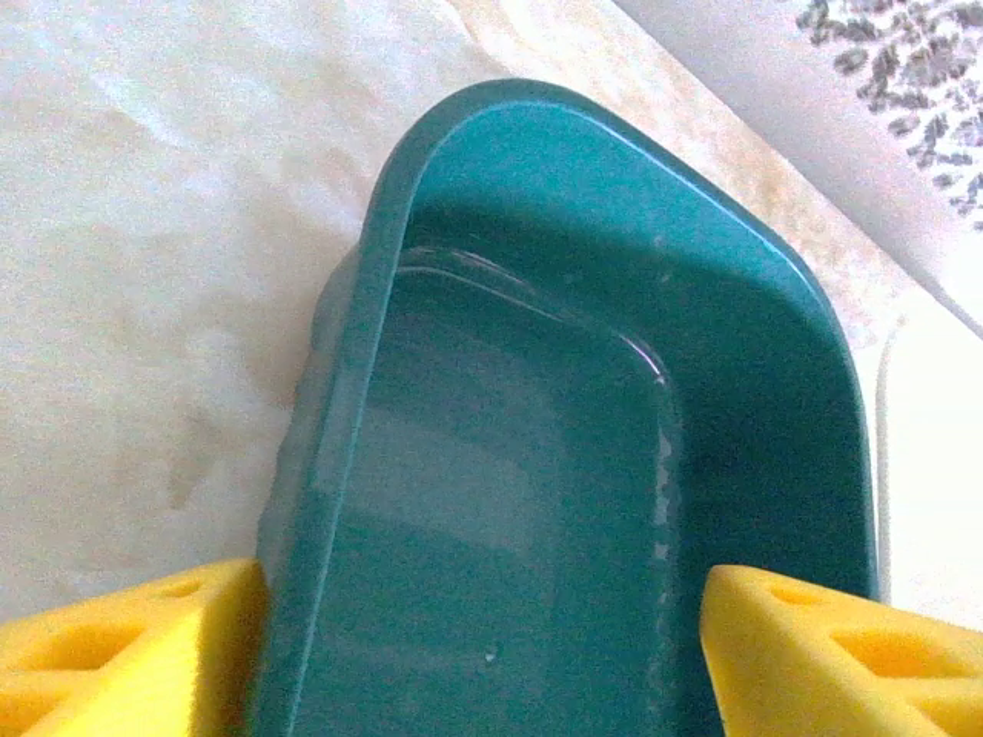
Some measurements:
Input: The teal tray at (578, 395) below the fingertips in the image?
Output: no
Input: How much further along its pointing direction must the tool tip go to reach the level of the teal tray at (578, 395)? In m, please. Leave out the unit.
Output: 0.107
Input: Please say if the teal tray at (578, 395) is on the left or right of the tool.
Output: right
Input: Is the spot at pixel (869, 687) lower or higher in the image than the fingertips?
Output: lower
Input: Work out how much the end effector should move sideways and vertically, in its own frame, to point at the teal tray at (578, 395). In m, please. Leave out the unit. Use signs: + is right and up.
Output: 0.030, -0.022
